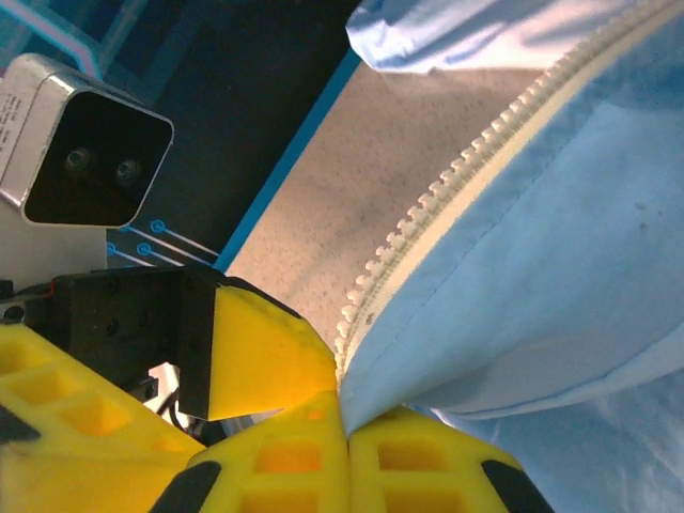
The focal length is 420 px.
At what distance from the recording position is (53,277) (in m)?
0.149

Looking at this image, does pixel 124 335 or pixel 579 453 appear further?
pixel 579 453

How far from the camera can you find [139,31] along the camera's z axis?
0.479 metres

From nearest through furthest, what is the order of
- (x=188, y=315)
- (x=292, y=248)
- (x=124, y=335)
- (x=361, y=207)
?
(x=124, y=335)
(x=188, y=315)
(x=361, y=207)
(x=292, y=248)

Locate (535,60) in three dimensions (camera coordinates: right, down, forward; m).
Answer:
(0.137, -0.143, 0.295)

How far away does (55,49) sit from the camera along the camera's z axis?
449 millimetres

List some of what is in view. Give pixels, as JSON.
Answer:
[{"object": "zipper teeth", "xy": [428, 219]}]

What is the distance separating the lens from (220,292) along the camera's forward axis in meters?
0.175

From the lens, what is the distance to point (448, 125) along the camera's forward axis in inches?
14.42

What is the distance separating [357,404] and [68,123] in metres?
0.109

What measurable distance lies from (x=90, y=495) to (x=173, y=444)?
0.016 m

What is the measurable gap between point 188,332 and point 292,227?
315 mm

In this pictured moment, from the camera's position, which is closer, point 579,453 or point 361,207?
point 579,453

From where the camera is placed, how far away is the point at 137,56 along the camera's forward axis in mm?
487

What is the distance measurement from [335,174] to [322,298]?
0.497 ft

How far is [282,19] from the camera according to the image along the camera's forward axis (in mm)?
549

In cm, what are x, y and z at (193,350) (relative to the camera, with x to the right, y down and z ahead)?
(-6.4, 3.8, 17.9)

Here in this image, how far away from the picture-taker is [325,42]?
0.588 m
